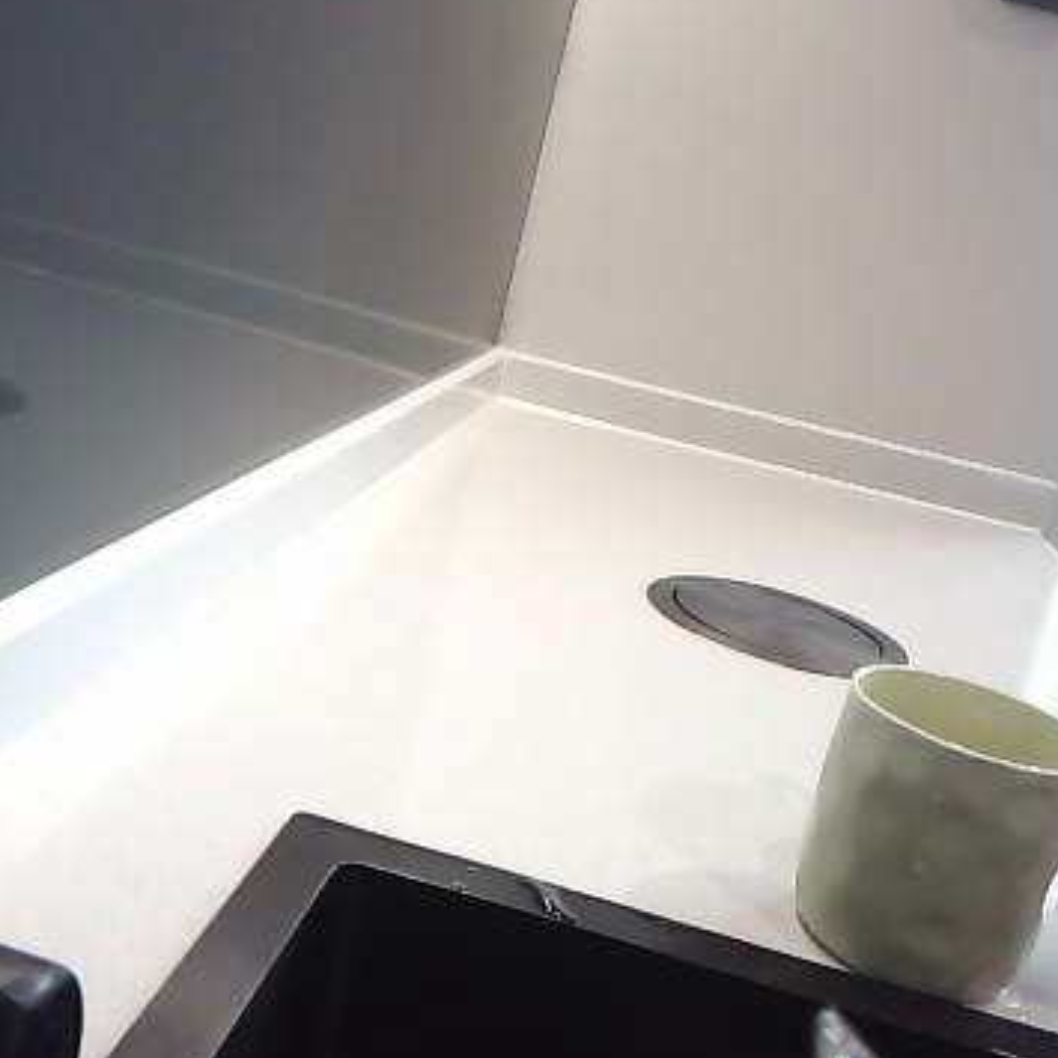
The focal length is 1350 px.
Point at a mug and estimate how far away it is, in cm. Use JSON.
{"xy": [955, 788], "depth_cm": 45.4}
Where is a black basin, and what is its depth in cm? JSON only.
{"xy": [391, 1050], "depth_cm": 47.0}
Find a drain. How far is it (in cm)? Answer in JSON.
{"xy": [803, 633], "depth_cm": 86.3}
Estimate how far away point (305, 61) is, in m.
0.683
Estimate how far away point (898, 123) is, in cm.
127.1
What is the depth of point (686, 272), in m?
1.341
